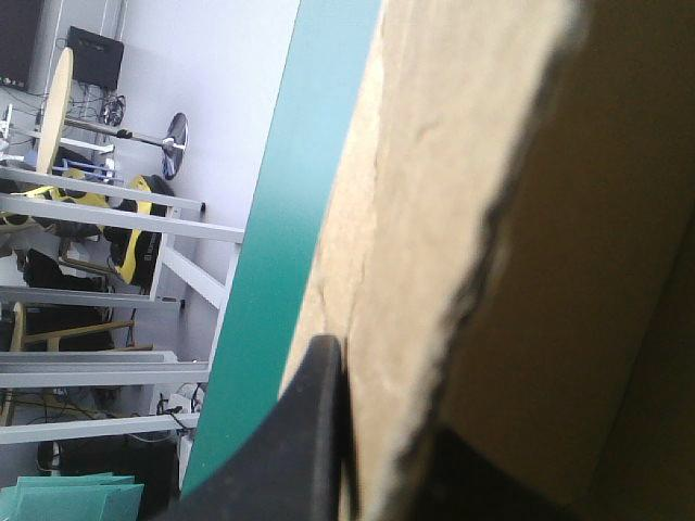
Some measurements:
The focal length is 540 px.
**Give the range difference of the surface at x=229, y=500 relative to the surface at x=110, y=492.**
around -156.3 cm

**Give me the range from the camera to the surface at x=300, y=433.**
around 7.8 cm

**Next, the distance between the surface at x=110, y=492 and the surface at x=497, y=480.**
around 187.0 cm

